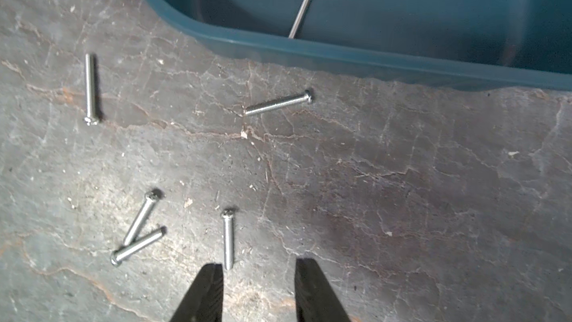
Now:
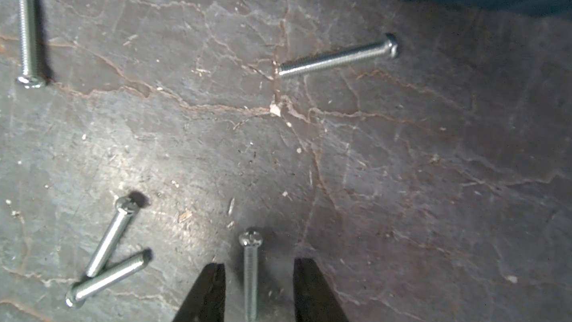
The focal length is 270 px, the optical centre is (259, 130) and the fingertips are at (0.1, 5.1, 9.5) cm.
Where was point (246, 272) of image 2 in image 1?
[227, 237]
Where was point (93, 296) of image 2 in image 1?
[126, 260]
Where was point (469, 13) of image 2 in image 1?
[353, 77]
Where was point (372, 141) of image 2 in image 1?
[302, 152]
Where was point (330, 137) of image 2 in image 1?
[277, 150]
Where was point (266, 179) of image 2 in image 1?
[239, 177]
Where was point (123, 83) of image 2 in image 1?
[149, 120]
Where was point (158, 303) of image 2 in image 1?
[170, 262]
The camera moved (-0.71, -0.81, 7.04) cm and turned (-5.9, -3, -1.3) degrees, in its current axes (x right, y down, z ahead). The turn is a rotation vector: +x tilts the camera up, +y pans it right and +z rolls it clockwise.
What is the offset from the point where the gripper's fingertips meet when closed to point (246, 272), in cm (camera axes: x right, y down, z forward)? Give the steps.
Same point in image 1: (227, 237)
Lens distortion: small
Corrected for the turn = (227, 237) rotated by (5.9, 3, 1.3) degrees = (240, 205)
Disparity in y = 205 − 272 = -67 px
Pixels from centre = 205 − 130 = 75 px
Depth = (focal length × move down − pixels from centre × move ahead) / disparity = (270 × (-0.81) − 75 × 7.04) / (-67) = (-218.7 − 528) / (-67) = -746.7 / (-67) = 11.1 cm
Right of the camera ≈ -0.5 cm
Down from the camera ≈ 5.5 cm
Offset = (right, down, depth) − fingertips = (-0.5, 5.5, 11.1) − (0.1, 5.1, 9.5) = (-0.6, 0.4, 1.6) cm
Would the fingertips close on that exact spot? maybe
